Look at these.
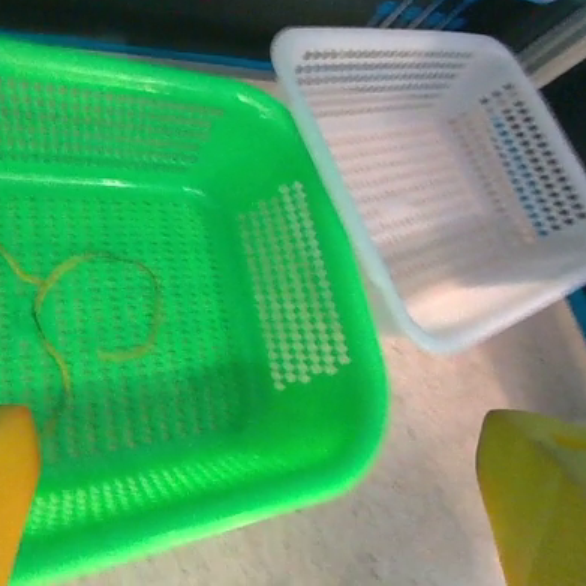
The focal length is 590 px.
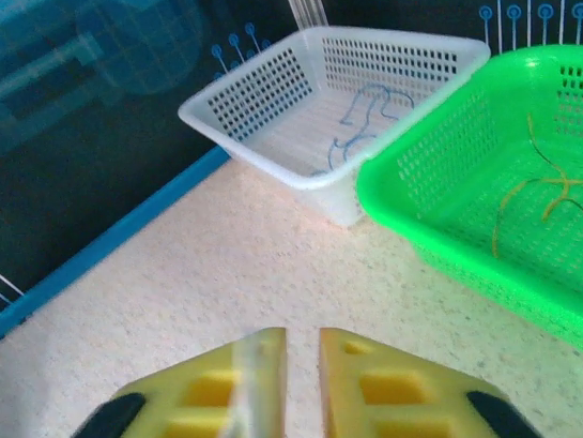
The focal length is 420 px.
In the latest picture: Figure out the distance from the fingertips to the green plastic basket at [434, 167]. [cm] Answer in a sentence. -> It measures 34.1 cm.
